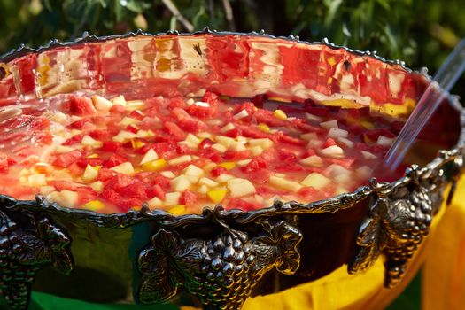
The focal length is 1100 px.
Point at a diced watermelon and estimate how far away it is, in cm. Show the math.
Position in the image: (66, 158)
Edge pixels: (52, 164), (81, 152)
Apparent span = √((81 − 52)² + (164 − 152)²) = 31 px
Real span ≈ 2.5 cm
Depth = focal length × real span / apparent span = 1100 × 2.5 / 31 = 88.7 cm
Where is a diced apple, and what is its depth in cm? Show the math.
Position in the image: (284, 183)
Edge pixels: (269, 179), (300, 188)
Apparent span = √((300 − 269)² + (188 − 179)²) = 32 px
Real span ≈ 2.4 cm
Depth = focal length × real span / apparent span = 1100 × 2.4 / 32 = 82.5 cm
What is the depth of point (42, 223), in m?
0.678
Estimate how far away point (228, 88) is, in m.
1.029
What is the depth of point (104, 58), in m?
1.005
